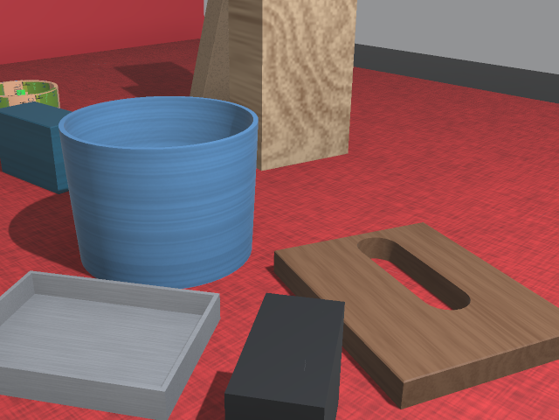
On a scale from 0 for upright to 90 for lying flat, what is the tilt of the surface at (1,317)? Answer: 1°.
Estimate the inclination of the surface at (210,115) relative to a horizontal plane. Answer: 88°.
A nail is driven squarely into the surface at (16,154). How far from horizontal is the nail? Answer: 0°.
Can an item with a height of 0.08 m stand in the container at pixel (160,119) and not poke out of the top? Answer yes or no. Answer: No.
